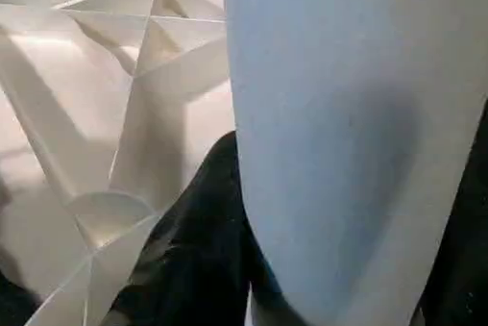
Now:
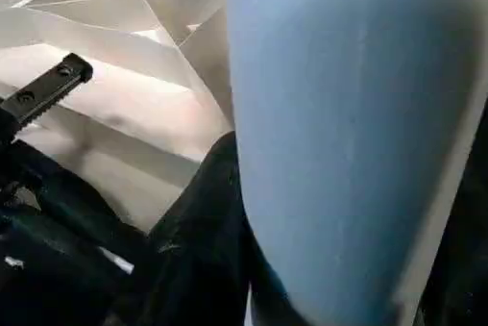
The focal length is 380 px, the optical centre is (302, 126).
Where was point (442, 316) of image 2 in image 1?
on the gripper
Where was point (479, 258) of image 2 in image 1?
on the gripper
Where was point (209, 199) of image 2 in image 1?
on the gripper
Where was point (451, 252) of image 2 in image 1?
on the gripper
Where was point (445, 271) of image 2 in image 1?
on the gripper
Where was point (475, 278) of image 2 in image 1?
on the gripper
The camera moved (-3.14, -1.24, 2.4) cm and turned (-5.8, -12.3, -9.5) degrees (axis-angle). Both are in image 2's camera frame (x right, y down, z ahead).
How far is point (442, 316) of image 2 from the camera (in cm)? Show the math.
Same point in image 1: it moves with the camera, so can't triangulate
Depth: about 6.7 cm
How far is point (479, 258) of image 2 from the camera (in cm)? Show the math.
Same point in image 1: it moves with the camera, so can't triangulate
Depth: about 6.2 cm
